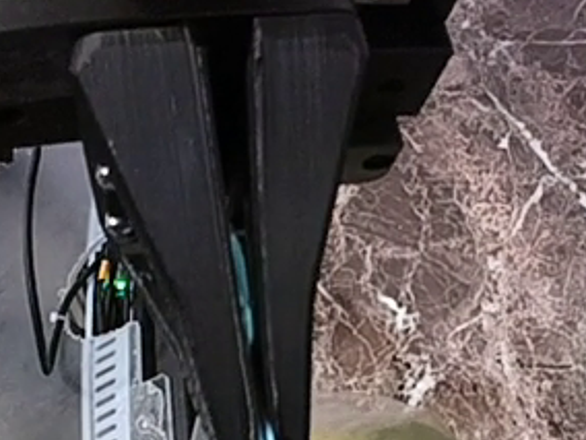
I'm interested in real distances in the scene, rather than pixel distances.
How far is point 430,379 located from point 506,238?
0.273 ft

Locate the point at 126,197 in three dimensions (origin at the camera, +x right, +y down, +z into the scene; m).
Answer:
(-0.025, -0.004, 0.106)

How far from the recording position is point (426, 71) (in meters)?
0.149

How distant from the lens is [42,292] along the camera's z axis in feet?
1.741

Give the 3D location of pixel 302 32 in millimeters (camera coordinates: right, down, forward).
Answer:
(1, -30, 112)

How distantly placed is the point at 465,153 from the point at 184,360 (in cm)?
31.1

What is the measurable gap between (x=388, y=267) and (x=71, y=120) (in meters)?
0.265

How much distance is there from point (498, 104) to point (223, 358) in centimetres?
34.3

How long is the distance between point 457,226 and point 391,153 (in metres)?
0.212

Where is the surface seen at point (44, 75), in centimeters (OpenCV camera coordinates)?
(-4.3, -2.5, 11.6)

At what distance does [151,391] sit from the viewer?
1.323ft

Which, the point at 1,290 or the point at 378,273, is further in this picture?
the point at 1,290

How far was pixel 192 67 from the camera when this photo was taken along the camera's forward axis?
108 mm

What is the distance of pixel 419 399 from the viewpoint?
0.319m

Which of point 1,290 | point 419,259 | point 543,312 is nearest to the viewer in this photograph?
point 543,312

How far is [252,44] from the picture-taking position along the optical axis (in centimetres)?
11.1

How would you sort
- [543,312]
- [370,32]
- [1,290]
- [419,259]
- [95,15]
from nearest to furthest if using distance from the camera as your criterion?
[95,15]
[370,32]
[543,312]
[419,259]
[1,290]

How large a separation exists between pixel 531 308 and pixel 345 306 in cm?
10.2

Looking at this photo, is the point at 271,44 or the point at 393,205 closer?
the point at 271,44

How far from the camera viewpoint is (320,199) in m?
0.111

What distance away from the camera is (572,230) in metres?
0.331

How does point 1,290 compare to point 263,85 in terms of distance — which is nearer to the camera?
point 263,85

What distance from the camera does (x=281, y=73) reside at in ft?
0.362
